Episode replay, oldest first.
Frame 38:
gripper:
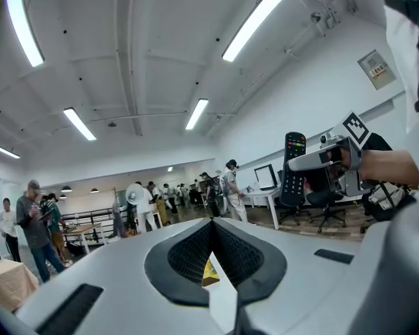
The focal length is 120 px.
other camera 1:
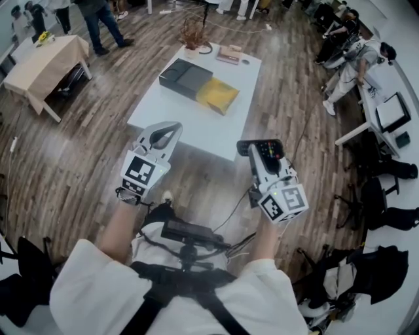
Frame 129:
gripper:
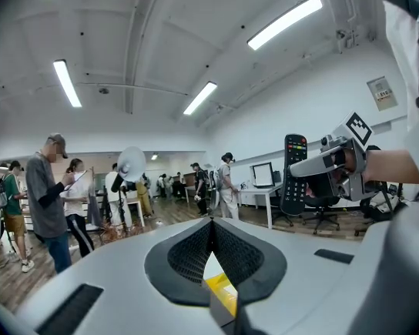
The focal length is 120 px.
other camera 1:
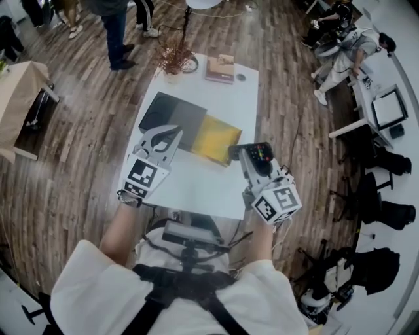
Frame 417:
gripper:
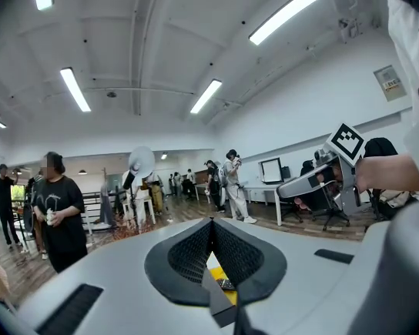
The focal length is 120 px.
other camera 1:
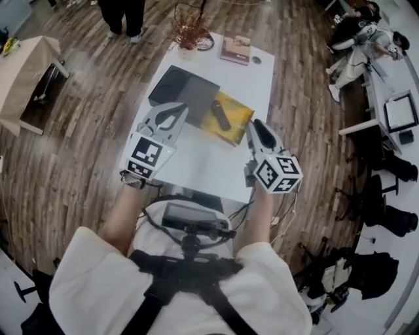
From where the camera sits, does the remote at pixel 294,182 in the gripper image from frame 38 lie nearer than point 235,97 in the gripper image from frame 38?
yes
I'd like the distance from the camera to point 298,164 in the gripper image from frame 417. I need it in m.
2.31
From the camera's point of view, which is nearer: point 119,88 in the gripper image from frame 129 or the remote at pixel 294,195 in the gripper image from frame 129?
remote at pixel 294,195 in the gripper image from frame 129
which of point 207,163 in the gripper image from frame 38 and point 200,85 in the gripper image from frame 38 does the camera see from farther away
point 207,163 in the gripper image from frame 38
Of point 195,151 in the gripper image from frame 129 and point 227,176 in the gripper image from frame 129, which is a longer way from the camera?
point 195,151 in the gripper image from frame 129
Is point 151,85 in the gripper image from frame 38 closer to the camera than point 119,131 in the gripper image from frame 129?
yes
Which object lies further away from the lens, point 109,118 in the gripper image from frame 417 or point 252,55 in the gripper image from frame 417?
point 109,118 in the gripper image from frame 417
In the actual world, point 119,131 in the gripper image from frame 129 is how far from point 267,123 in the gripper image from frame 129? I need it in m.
4.09
